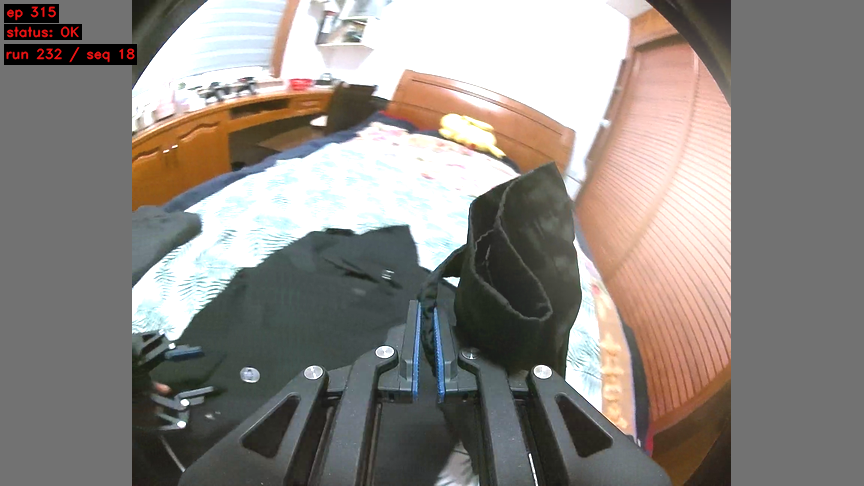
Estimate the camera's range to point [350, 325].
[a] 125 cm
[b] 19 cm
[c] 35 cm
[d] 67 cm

c

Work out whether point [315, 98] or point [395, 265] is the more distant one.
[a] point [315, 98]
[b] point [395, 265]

a

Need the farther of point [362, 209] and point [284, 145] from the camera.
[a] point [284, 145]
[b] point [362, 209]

a

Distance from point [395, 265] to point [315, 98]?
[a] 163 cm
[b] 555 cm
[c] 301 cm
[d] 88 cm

a

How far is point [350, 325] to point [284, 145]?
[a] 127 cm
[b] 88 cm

a

